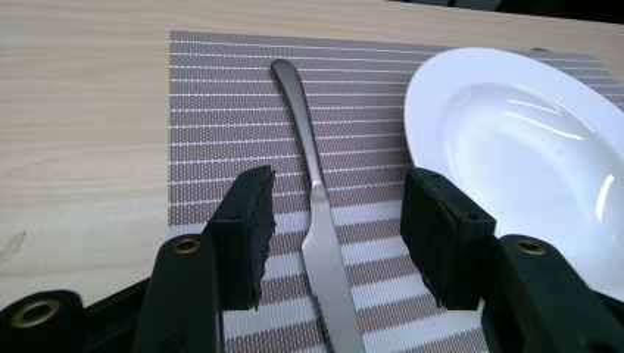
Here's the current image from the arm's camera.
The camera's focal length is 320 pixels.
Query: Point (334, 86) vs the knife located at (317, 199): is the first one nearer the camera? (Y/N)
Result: N
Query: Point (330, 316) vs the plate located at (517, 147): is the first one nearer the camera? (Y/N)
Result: Y
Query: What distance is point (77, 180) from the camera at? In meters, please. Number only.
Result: 0.161
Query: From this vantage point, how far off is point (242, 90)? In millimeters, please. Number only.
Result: 216
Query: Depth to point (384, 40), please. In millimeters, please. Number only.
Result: 286
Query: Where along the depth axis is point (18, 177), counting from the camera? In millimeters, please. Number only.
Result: 155
